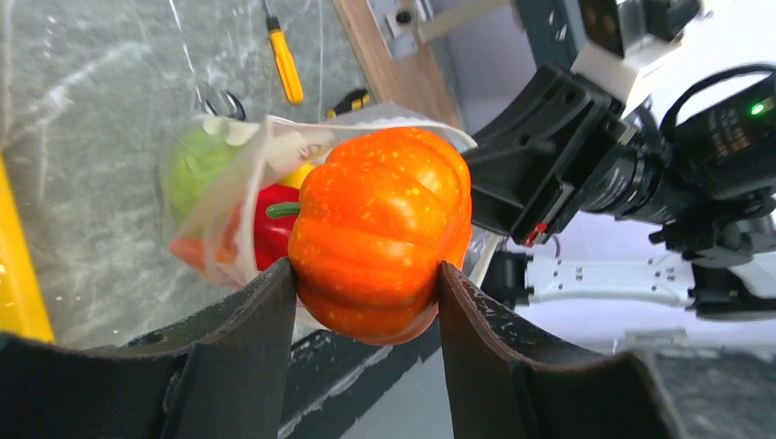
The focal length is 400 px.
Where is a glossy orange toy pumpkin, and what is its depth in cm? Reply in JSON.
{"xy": [383, 221], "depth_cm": 12.0}
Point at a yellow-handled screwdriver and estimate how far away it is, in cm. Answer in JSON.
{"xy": [284, 59], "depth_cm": 45.3}
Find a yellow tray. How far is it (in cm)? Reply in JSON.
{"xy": [23, 308], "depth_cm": 21.3}
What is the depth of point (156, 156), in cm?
33.9
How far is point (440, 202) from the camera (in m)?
0.13
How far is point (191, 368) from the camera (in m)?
0.06
